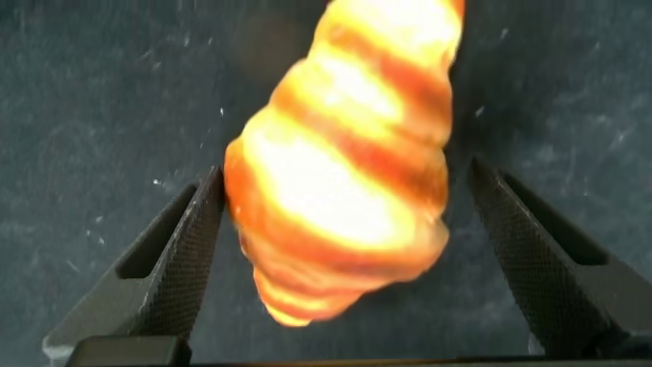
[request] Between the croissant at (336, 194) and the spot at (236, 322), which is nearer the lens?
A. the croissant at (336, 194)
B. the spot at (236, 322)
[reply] A
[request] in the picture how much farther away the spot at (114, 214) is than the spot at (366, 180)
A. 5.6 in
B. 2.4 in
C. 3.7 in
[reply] B
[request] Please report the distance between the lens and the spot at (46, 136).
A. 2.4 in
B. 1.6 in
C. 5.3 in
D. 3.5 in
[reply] C
